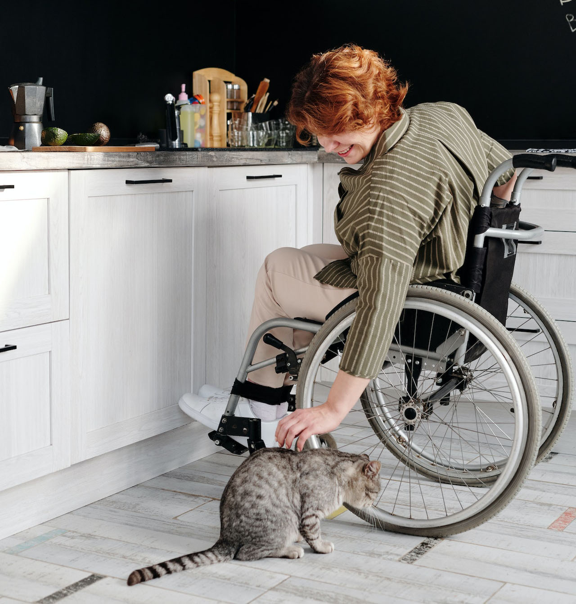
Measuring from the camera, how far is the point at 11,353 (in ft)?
6.31

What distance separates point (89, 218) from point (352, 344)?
77 cm

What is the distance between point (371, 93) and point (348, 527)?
3.41 feet

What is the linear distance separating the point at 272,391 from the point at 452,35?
6.53 feet

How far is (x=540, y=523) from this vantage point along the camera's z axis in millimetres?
2080

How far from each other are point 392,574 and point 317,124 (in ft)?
3.28

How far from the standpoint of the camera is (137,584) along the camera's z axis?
173 cm

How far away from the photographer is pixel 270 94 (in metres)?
3.84

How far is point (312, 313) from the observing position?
210 centimetres

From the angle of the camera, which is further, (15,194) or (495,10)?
(495,10)

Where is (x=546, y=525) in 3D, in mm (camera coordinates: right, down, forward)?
(638, 554, 2062)

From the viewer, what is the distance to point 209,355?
259cm

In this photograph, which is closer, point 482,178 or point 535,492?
point 482,178

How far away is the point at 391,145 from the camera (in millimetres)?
1863

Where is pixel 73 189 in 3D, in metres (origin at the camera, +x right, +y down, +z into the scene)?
(-0.52, -0.27, 2.02)

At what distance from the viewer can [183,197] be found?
2.39 metres

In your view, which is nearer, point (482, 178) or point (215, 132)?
point (482, 178)

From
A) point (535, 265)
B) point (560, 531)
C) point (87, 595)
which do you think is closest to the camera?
point (87, 595)

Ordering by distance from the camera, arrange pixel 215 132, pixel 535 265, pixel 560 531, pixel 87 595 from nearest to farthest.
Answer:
pixel 87 595 → pixel 560 531 → pixel 535 265 → pixel 215 132

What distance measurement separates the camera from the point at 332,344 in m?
2.02

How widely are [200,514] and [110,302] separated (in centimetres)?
60

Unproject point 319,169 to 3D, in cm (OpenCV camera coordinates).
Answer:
(12, -49, 310)

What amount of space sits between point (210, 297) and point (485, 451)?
0.99 metres
